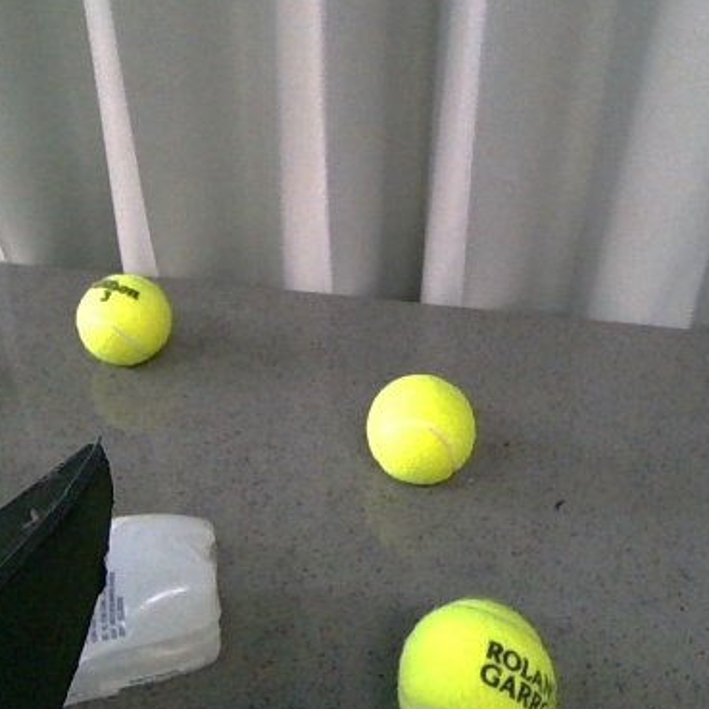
Measured sideways from the fingers, the position of the tennis ball at (x=477, y=675) is 0.04 m right.
The approach depth from the fingertips to the tennis ball at (x=477, y=675) is about 0.11 m.
Viewed through the wrist-mounted camera, the tennis ball at (x=477, y=675) is displaced vertically from the gripper's boresight by 0.21 m down.
